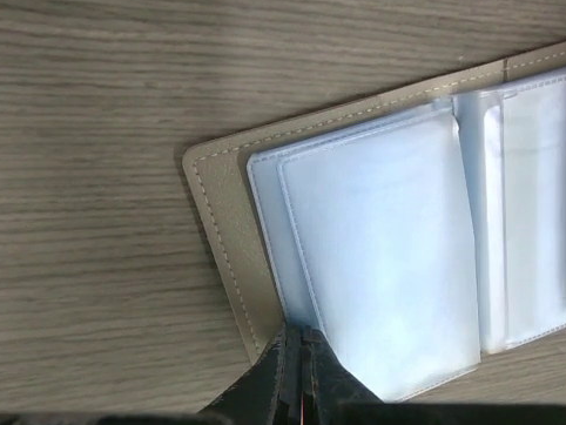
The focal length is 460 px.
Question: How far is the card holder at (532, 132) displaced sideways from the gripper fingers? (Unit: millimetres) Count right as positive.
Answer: 72

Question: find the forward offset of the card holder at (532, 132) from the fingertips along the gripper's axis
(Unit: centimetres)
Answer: 4.3

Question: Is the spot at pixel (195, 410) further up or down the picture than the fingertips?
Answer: down

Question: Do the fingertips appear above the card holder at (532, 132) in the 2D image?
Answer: no

